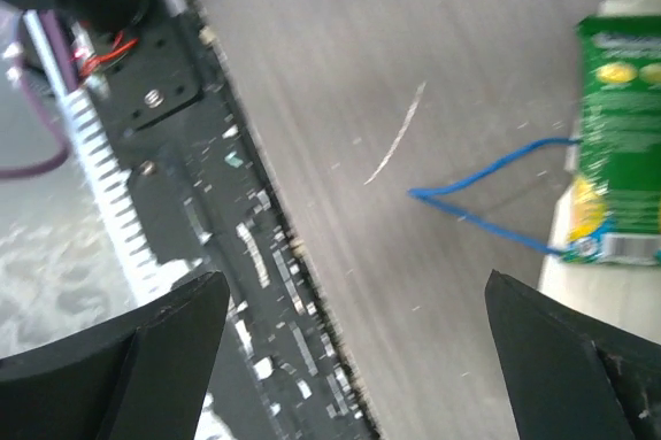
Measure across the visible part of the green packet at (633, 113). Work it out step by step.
Physical size ~ 14.8 cm
Edge pixels: (624, 262), (639, 16)
Apparent size = sqrt((639 - 624)**2 + (262 - 16)**2) = 246 px
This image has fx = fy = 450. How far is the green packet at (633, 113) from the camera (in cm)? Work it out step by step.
Distance = focal length * physical size / apparent size = 450 * 14.8 / 246 = 27.1 cm
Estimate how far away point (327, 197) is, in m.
0.324
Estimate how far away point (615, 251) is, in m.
0.271
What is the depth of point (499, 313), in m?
0.137
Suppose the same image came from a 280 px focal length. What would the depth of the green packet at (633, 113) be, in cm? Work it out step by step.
Distance = focal length * physical size / apparent size = 280 * 14.8 / 246 = 16.8 cm
